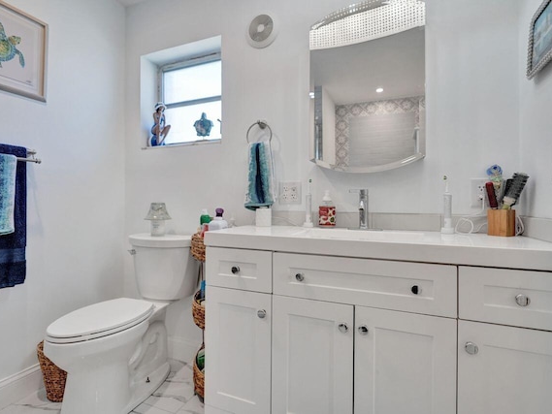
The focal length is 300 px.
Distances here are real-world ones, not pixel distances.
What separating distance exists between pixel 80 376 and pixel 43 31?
5.88 ft

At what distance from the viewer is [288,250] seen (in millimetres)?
1105

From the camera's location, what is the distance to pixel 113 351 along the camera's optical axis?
1310mm

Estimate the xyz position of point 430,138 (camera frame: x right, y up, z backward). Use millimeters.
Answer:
(720, 322, -1389)

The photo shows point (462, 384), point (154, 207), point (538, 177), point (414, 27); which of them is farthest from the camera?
point (154, 207)

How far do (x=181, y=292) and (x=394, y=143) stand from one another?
143cm

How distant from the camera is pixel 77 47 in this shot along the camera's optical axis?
182cm

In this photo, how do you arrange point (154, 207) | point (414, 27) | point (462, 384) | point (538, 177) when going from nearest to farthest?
1. point (462, 384)
2. point (538, 177)
3. point (414, 27)
4. point (154, 207)

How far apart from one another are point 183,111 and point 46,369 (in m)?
1.73

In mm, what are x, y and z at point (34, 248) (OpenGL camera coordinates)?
(-1308, -226, -1601)

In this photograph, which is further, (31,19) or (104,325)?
(31,19)

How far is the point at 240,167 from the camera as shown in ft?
5.86

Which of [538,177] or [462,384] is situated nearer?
[462,384]

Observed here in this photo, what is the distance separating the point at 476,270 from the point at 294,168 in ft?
3.27

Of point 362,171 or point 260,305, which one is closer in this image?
point 260,305

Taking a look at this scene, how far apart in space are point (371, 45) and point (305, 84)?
0.37m

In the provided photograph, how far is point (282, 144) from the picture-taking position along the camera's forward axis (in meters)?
1.67

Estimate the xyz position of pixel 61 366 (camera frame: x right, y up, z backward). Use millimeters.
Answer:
(-904, -671, -1246)

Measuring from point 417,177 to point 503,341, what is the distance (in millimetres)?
770

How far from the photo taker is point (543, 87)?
1.06 m

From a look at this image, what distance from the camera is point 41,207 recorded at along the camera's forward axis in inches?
64.3

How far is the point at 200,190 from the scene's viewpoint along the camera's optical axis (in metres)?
1.90

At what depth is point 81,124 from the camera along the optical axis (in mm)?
1839
